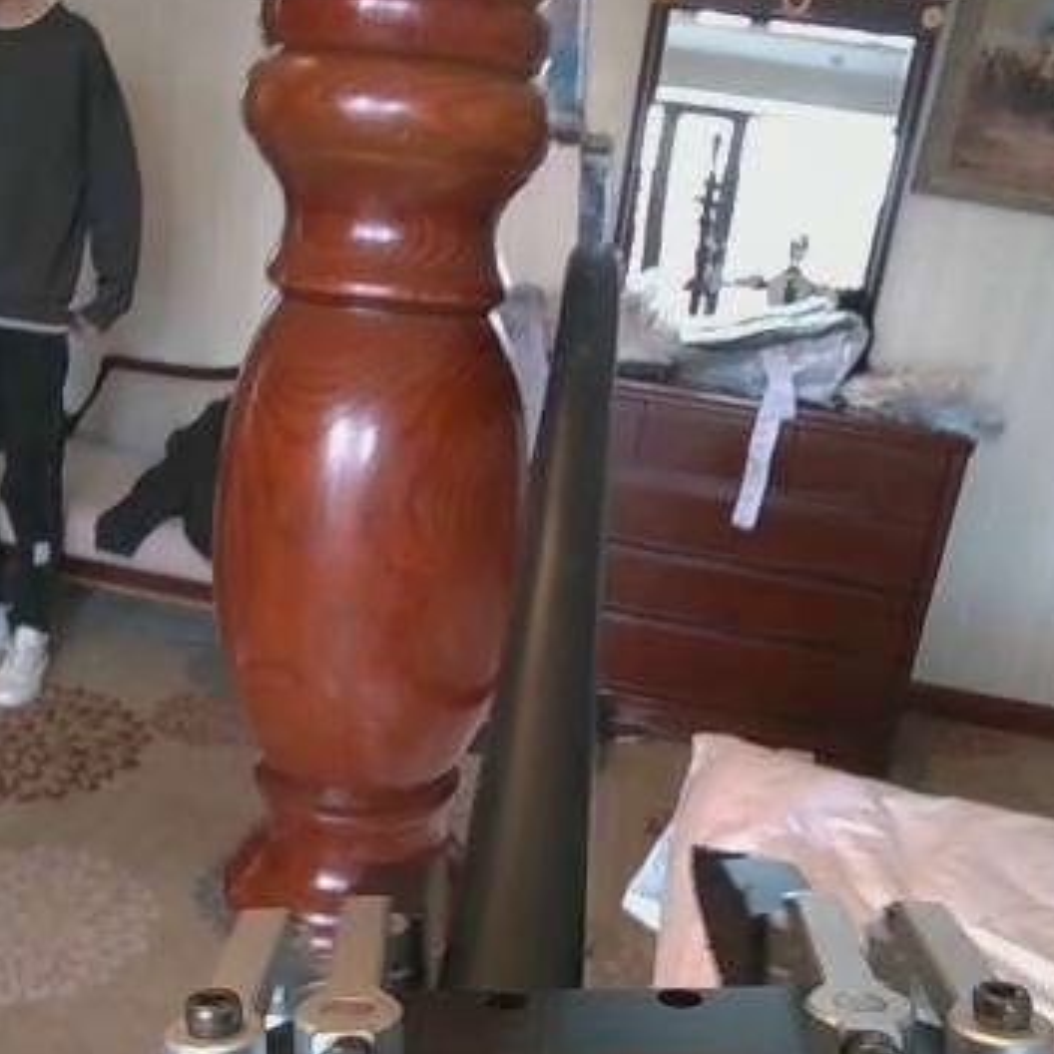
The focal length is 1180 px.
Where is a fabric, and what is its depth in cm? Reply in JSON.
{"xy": [16, 136], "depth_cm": 238.1}
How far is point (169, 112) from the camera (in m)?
3.260
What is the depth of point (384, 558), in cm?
28.2
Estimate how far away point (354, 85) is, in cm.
25.3
